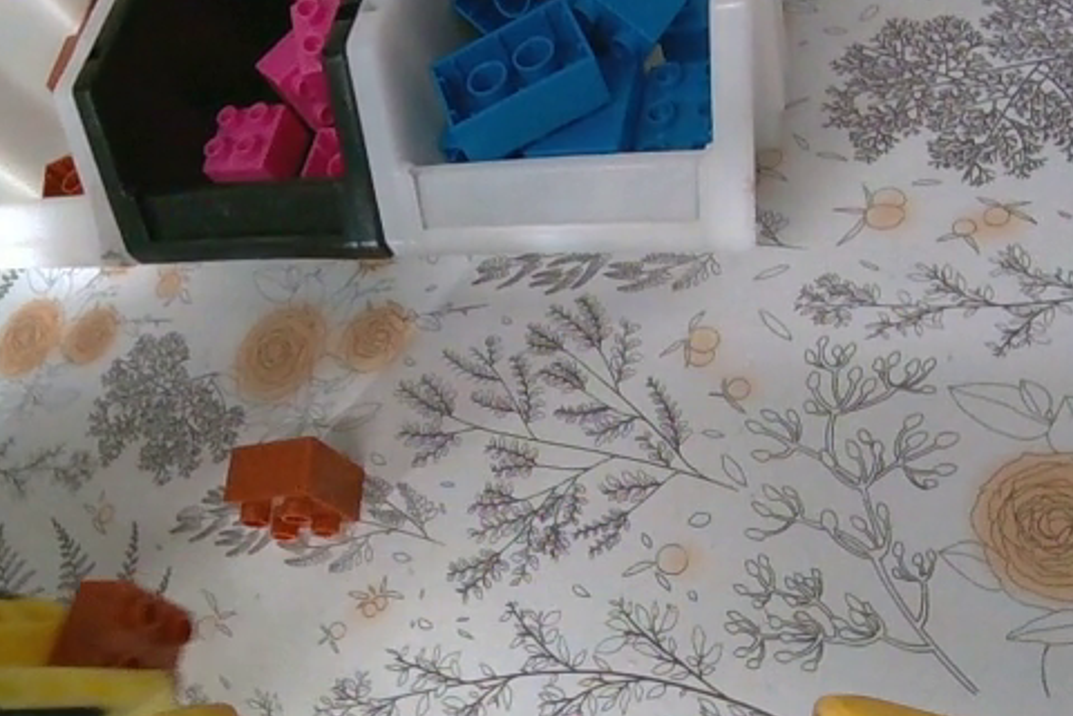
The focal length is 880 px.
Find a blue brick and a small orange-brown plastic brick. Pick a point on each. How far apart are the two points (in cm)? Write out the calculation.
Blue brick: pixel (526, 79), depth ≈ 27.2 cm
Small orange-brown plastic brick: pixel (119, 625), depth ≈ 25.3 cm
Difference in the image plane ≈ 20.4 cm
Depth difference = 27.2 − 25.3 = 1.9 cm
Distance = √(difference in the image plane² + depth difference²) = √(20.4² + 1.9²) = 20.5 cm
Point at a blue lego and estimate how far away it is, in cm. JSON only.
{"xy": [676, 112], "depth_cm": 27.9}
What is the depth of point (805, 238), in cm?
27.2
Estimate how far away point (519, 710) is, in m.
0.25
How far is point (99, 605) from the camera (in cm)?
25.5
